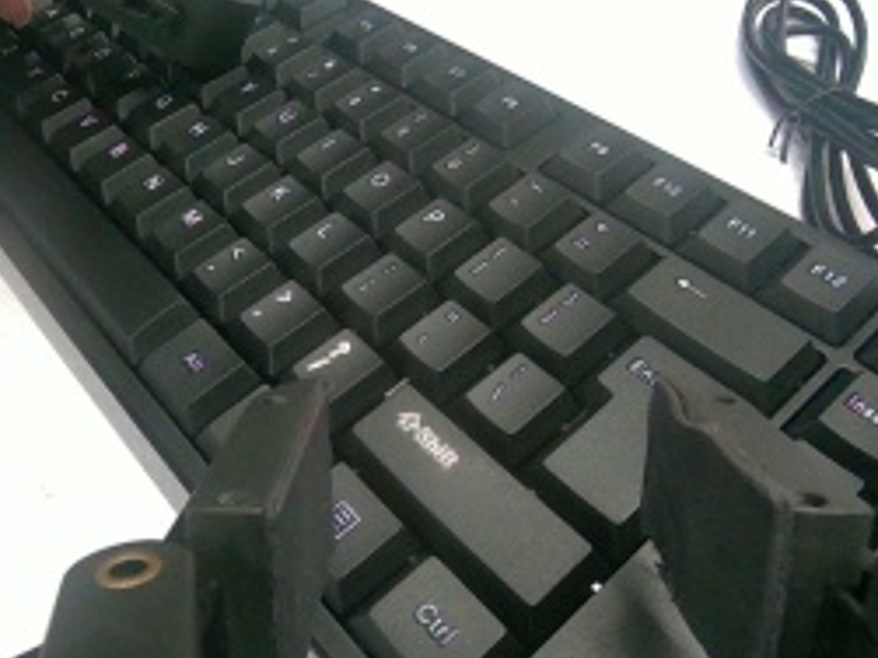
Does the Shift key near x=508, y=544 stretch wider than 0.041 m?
No.

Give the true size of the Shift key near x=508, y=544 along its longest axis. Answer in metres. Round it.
0.05 m.

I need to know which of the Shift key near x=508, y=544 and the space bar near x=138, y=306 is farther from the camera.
The space bar.

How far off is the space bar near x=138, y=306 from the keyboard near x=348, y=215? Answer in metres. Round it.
0.05 m.

